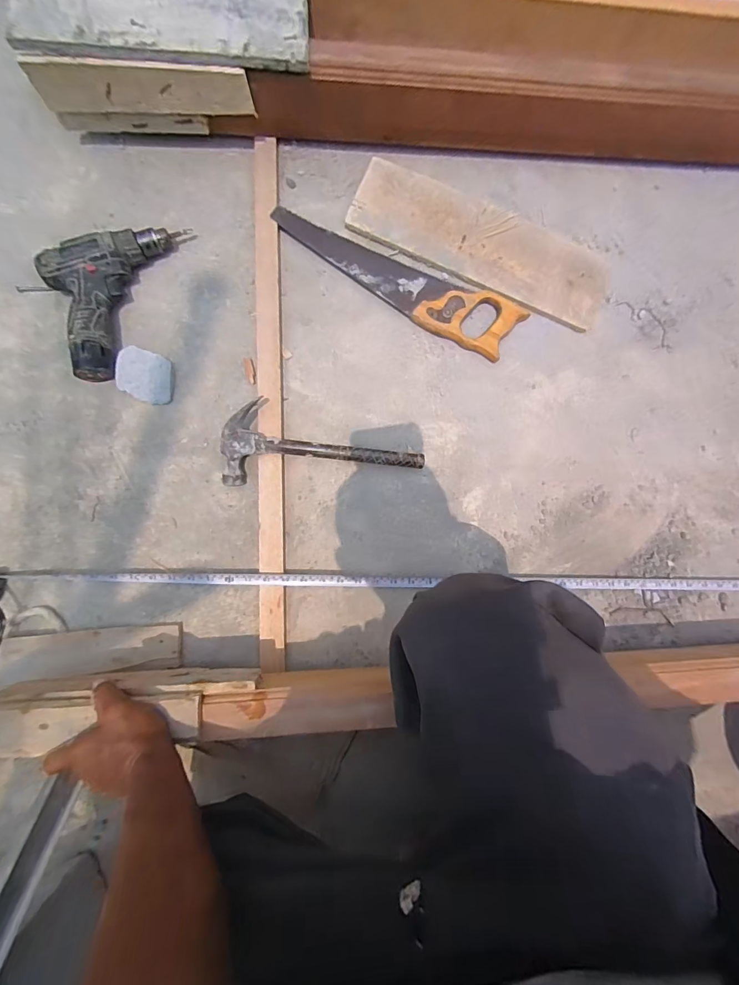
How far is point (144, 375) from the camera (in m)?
0.588
